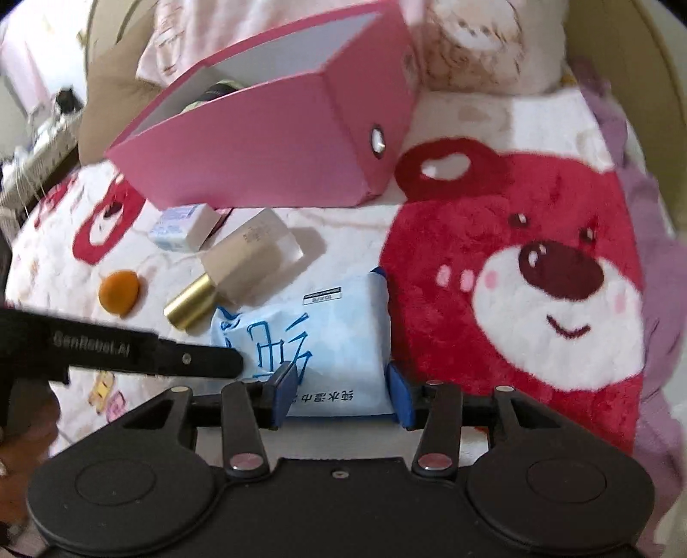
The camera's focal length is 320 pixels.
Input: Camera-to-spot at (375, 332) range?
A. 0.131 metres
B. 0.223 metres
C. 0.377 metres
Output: A
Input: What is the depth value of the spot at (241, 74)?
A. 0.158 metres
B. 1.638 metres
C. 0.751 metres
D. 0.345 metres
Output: D
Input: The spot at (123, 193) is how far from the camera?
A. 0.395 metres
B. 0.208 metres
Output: A
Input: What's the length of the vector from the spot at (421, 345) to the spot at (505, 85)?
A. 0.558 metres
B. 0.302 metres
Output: B
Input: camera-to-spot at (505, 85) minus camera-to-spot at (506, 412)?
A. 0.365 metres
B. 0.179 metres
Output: B
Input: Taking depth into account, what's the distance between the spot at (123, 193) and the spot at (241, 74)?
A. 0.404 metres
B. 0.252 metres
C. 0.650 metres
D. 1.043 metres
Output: B
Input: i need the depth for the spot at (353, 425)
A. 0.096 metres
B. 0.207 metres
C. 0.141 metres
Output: C
